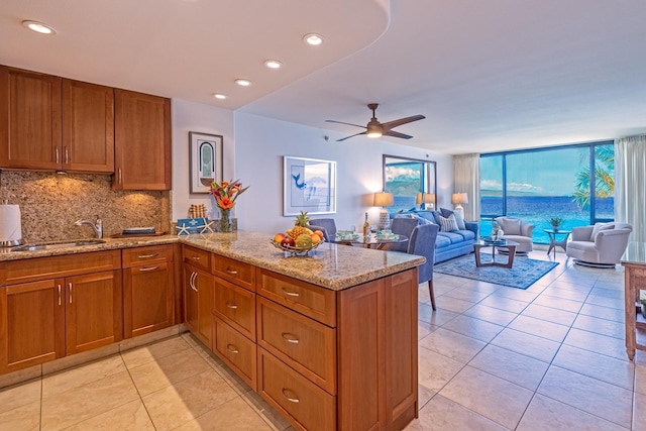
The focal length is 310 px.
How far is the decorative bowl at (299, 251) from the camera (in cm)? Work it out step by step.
Endpoints: (270, 241), (322, 244)
True size: about 32.5 cm
Size in the image = sqrt((322 - 270)^2 + (244 - 241)^2) = 52 px
Distance from the camera = focal length * true size / size in the image = 310 * 32.5 / 52 = 193.8 cm
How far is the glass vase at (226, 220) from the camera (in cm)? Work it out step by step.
Endpoints: (225, 208), (225, 232)
True size: about 25.6 cm
Size in the image = 232 - 208 = 24 px
Distance from the camera = focal length * true size / size in the image = 310 * 25.6 / 24 = 330.7 cm
